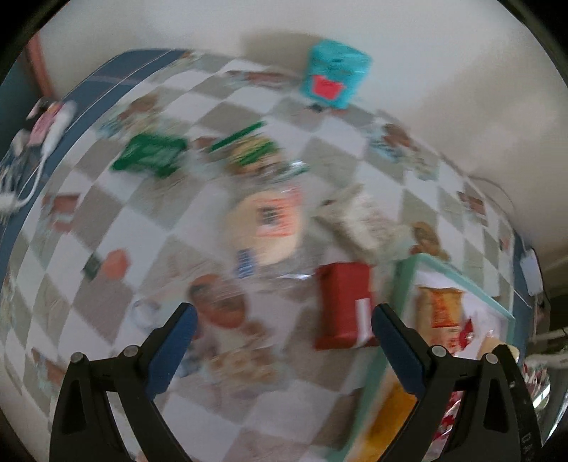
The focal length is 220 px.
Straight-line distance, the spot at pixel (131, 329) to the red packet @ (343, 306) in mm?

The Euclidean distance from the spot at pixel (131, 329) to the red packet @ (343, 306) measures 180mm.

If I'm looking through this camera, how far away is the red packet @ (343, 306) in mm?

From where the picture was taken, the red packet @ (343, 306) is about 157mm away.

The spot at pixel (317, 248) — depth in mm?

The spot at pixel (317, 248) is at a depth of 199mm.

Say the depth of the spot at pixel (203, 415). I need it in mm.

Relative to the camera, the spot at pixel (203, 415) sits at a depth of 134mm.

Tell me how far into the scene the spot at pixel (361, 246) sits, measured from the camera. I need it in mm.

The estimated depth of the spot at pixel (361, 246) from the camera is 188mm.

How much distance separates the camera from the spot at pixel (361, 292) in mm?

The scene depth at the spot at pixel (361, 292) is 165mm.

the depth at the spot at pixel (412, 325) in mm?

The depth of the spot at pixel (412, 325) is 185mm.

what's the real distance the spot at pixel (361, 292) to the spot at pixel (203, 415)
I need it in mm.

In the real scene, the spot at pixel (361, 292) and the spot at pixel (203, 415) are separated by 171mm, point to point.

